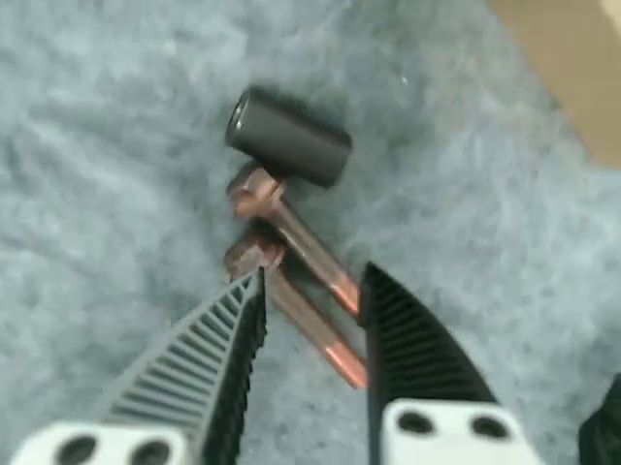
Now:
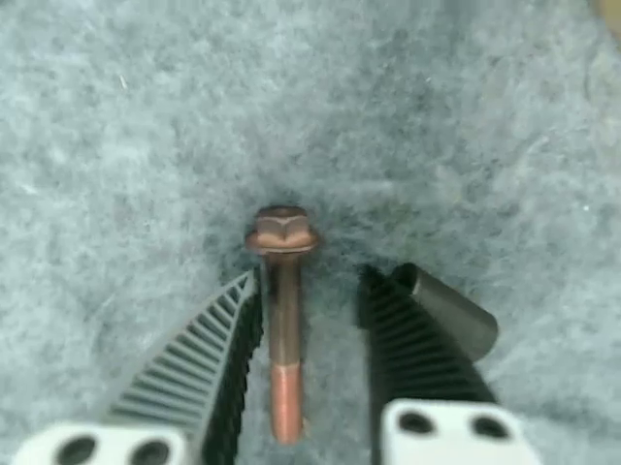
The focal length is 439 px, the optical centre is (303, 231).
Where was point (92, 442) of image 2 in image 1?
on the gripper
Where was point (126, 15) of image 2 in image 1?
out of view
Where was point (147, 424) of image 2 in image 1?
on the gripper
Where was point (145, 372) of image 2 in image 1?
on the gripper
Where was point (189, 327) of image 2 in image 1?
on the gripper
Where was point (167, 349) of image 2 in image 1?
on the gripper
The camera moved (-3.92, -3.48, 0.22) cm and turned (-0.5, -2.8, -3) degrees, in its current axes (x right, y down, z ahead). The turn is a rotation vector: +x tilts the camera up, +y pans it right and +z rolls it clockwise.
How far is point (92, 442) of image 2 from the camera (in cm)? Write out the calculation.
In image 1: it moves with the camera, so can't triangulate
Depth by eye ≈ 7.2 cm
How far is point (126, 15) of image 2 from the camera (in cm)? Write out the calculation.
In image 1: out of view, so can't triangulate
Depth by eye ≈ 11.2 cm
